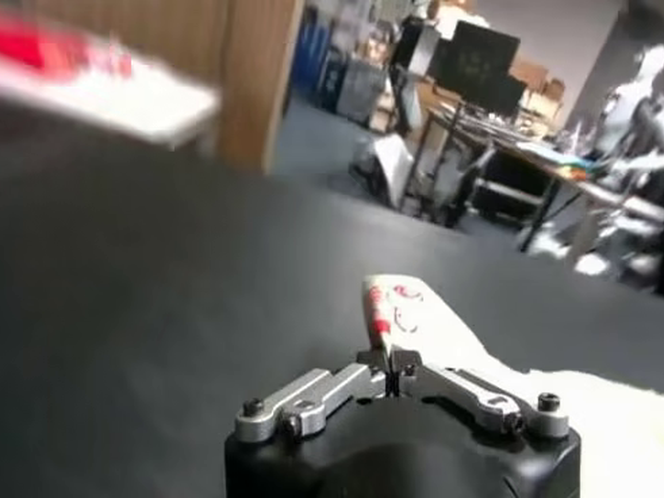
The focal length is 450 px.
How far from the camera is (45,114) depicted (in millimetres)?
548

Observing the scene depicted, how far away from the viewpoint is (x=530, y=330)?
424 mm

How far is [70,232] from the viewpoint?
1.152 feet

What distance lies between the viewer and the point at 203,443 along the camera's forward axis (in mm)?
221

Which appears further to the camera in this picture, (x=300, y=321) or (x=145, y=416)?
(x=300, y=321)

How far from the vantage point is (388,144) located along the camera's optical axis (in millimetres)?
3320

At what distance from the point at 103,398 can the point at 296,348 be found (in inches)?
4.64

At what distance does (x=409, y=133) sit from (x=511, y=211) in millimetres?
1187

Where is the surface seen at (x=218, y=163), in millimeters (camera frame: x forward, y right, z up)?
(578, -142, 109)

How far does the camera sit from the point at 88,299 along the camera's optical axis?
0.289m

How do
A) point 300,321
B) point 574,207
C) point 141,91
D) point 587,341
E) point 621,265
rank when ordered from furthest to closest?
point 574,207 → point 621,265 → point 141,91 → point 587,341 → point 300,321

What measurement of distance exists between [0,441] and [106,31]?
4.366ft

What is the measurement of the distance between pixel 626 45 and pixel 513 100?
13.706 feet

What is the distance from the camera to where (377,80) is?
5.803 metres

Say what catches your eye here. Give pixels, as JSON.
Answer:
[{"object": "shirt", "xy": [586, 412]}]

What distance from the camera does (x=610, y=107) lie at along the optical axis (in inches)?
99.38

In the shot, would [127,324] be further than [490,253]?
No

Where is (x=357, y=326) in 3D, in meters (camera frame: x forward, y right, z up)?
(0.349, 0.021, -0.061)
